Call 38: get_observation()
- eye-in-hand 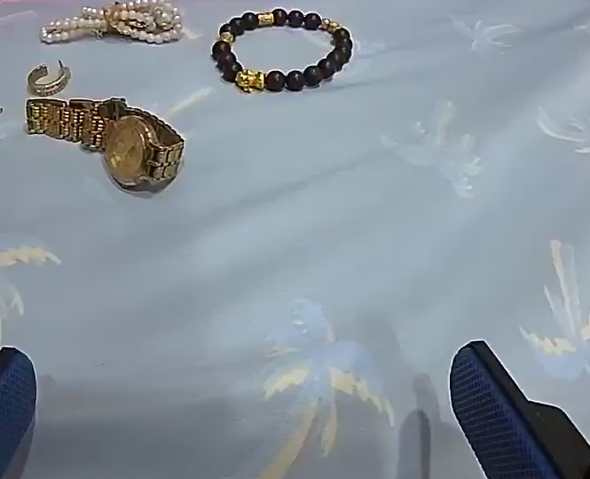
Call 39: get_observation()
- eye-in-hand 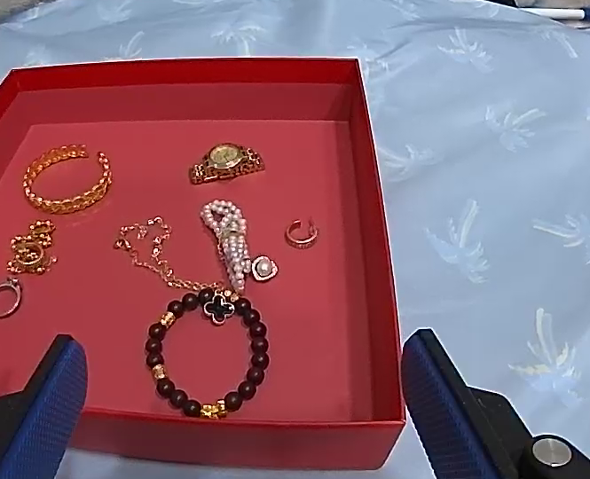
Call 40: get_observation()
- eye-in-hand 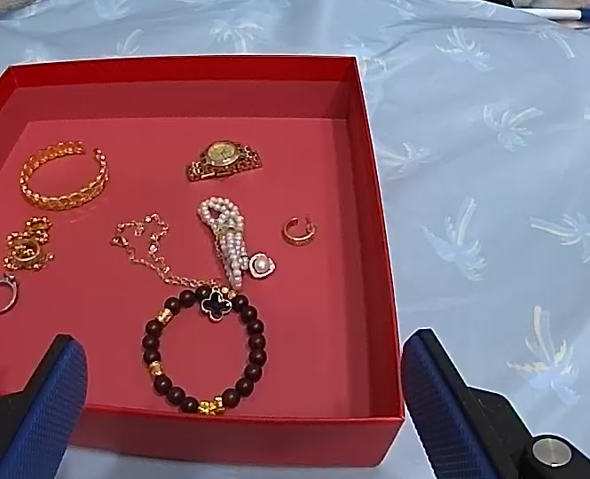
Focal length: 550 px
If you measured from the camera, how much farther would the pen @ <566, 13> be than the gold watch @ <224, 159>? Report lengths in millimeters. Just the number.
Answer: 143
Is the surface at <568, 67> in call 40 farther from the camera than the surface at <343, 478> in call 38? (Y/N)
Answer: Y
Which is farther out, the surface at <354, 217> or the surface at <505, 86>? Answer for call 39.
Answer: surface at <505, 86>
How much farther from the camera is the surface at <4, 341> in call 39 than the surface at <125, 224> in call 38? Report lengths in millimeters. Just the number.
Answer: 86
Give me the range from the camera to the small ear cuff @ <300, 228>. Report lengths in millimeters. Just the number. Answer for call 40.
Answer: 304
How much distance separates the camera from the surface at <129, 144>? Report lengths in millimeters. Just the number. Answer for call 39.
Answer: 353
